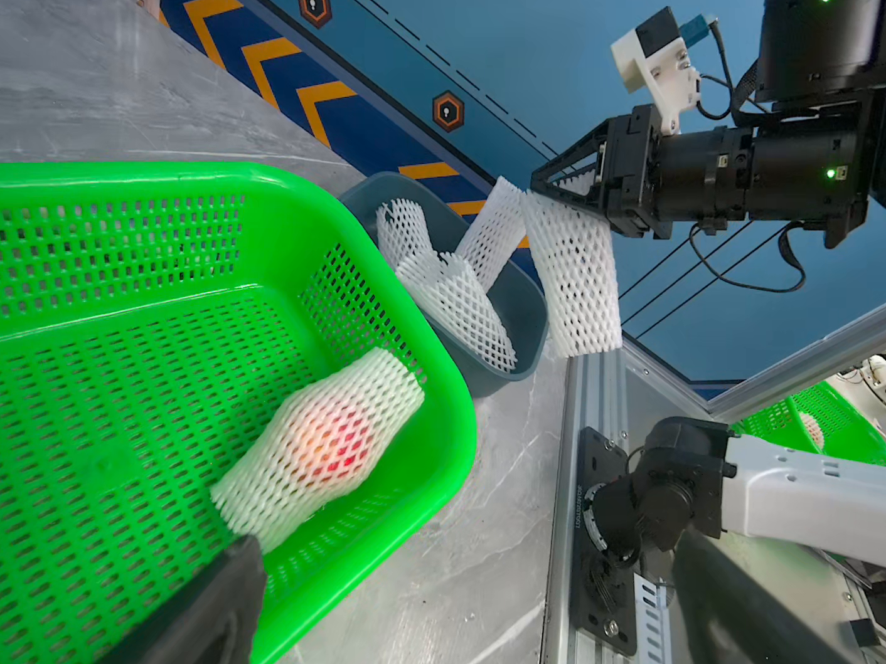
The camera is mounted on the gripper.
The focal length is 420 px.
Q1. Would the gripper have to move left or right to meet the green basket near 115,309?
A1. Left, no doubt.

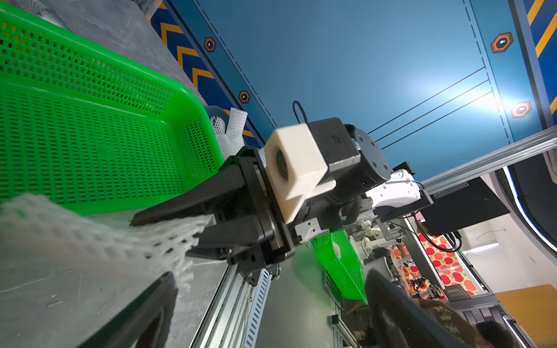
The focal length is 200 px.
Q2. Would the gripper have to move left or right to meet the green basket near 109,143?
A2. Left, no doubt.

